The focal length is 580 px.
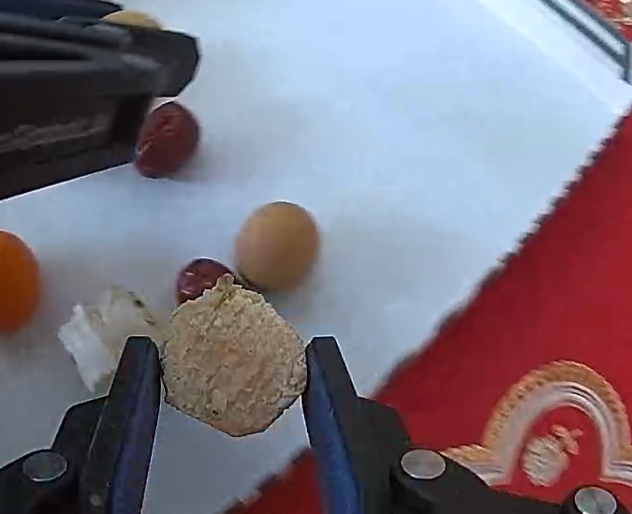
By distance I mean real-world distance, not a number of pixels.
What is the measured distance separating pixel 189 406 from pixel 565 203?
0.181 m

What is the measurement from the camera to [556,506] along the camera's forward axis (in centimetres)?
7.8

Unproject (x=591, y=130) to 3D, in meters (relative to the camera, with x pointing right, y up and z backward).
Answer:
(0.128, 0.054, -0.240)

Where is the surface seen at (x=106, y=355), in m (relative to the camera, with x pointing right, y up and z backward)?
(-0.054, -0.027, -0.143)

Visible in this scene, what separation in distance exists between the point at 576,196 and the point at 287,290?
0.443ft

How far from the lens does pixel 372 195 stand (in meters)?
0.208

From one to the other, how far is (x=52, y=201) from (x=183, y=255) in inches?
2.03

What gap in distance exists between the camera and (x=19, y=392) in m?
0.157

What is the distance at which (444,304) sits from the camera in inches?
7.64

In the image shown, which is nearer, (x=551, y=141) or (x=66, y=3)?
(x=66, y=3)

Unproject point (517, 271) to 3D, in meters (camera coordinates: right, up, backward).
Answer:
(0.076, -0.006, -0.208)

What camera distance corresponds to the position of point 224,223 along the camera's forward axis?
194 millimetres

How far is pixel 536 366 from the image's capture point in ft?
0.633

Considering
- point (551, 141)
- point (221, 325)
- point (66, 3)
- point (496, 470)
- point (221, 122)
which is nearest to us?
point (221, 325)

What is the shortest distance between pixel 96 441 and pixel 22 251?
0.096 m

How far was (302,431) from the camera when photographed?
0.168m

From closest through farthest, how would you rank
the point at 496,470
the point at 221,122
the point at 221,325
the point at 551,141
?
1. the point at 221,325
2. the point at 496,470
3. the point at 221,122
4. the point at 551,141

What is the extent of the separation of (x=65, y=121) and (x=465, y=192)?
170mm

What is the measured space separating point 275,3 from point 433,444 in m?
0.195

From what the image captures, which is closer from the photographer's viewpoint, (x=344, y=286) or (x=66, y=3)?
(x=66, y=3)

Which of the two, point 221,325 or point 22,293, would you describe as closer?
point 221,325

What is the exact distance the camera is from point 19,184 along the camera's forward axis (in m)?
0.069

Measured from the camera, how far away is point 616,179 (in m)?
0.237
